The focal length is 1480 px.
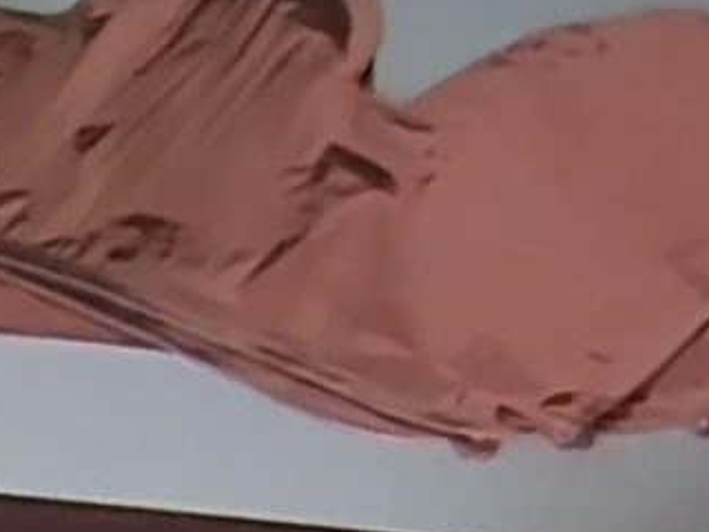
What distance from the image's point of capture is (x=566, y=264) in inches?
19.38

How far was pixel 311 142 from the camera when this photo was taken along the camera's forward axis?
1.744 ft

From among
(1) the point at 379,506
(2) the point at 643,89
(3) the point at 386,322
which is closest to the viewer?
(1) the point at 379,506

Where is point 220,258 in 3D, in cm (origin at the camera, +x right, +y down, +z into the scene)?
(-4.6, -0.3, 50.7)

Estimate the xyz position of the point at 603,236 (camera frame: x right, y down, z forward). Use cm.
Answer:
(8.3, -1.0, 49.7)

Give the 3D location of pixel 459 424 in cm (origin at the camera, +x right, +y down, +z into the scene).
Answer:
(3.2, 4.8, 45.2)

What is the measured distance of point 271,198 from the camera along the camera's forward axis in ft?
1.72

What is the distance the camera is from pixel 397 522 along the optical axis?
0.43 meters

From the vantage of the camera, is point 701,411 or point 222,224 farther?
point 222,224

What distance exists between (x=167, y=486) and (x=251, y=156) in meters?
0.15

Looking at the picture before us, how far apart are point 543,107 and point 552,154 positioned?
0.78 inches

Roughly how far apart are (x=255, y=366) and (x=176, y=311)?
35 millimetres

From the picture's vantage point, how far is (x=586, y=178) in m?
0.51

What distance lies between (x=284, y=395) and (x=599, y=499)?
3.98 inches

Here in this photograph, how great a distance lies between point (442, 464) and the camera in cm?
44.4

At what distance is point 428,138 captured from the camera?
0.52 metres

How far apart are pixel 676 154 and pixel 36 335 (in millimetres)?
230

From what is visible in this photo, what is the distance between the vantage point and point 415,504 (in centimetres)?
43.6

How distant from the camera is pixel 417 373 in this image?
1.520 ft

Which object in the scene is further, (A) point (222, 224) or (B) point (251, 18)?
(B) point (251, 18)

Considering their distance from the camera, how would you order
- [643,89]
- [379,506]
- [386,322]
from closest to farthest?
[379,506], [386,322], [643,89]

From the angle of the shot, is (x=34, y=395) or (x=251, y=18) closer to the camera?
(x=34, y=395)

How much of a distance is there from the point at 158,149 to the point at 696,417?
227 millimetres
